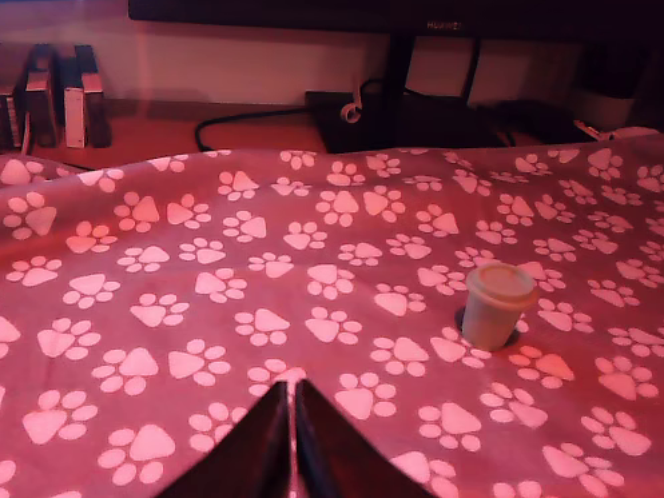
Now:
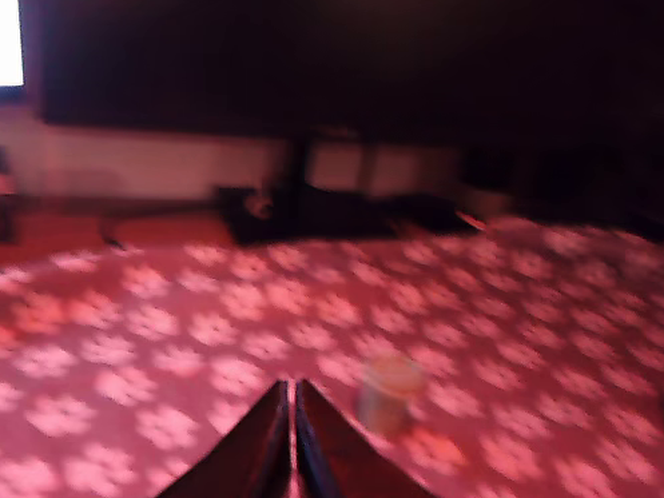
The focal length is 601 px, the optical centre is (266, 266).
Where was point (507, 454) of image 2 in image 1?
[622, 373]
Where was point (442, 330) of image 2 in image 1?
[552, 243]
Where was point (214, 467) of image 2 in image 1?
on the gripper
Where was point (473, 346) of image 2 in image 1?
[586, 261]
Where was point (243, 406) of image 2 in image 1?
[338, 310]
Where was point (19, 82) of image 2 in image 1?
out of view
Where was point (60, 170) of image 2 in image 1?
[150, 72]
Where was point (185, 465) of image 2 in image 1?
[280, 362]
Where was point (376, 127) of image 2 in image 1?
[489, 20]
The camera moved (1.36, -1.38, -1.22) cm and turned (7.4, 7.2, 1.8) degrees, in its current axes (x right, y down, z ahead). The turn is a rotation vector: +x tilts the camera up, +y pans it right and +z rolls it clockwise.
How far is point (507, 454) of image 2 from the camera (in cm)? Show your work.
Match in image 1: (622, 373)
Lens distortion: small
Without the rotation = (622, 373) rotated by (-7.4, -7.2, -1.8) degrees = (539, 436)
Disparity in x = 539 - 507 = 32 px
Pixels from centre = 539 - 266 = 273 px
Depth = (focal length · move right - pixels from centre · move ahead) / disparity = (601 · 1.36 - 273 · (-1.22)) / 32 = (817.36 - (-333.06)) / 32 = 1150.42 / 32 = 36.0 cm
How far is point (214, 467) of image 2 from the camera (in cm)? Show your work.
Match in image 1: it moves with the camera, so can't triangulate
Estimated depth ≈ 8.9 cm
